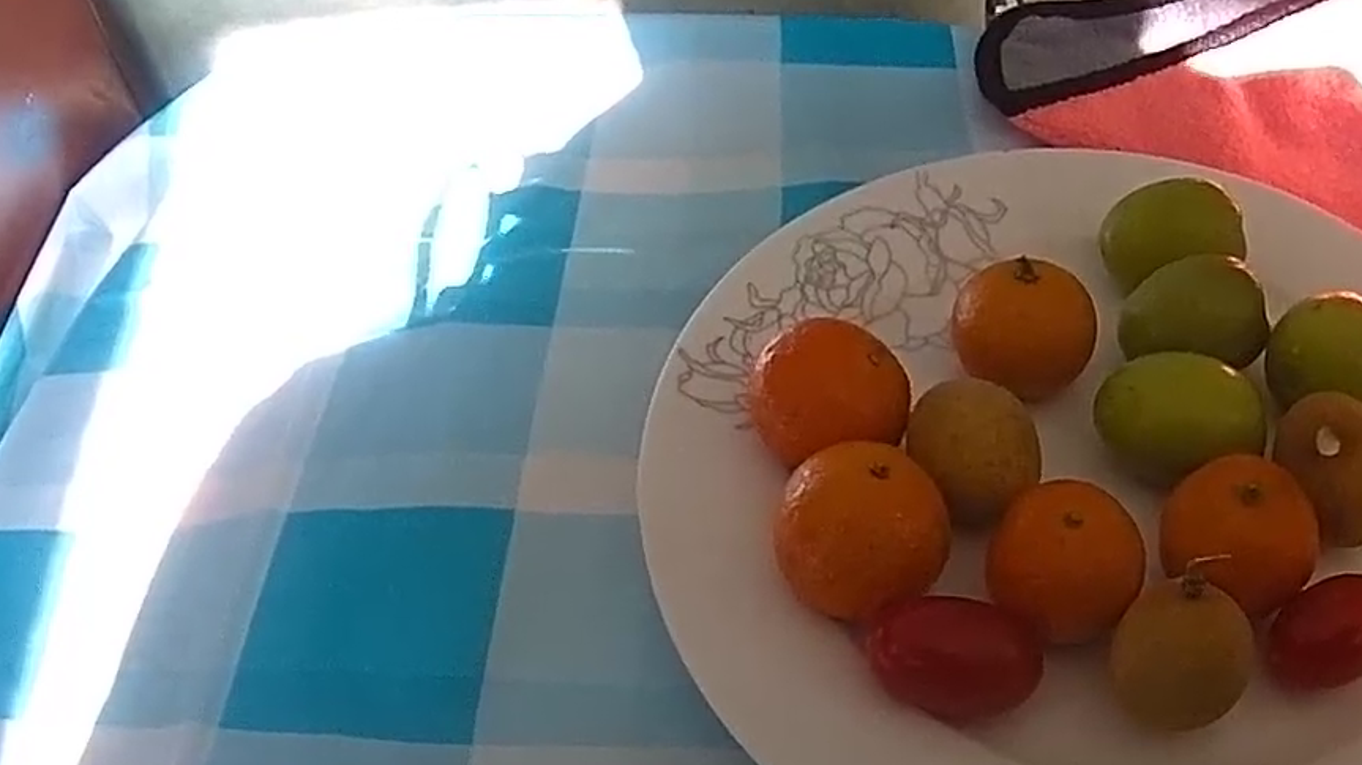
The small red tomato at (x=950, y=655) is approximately 2.2 centimeters in width.
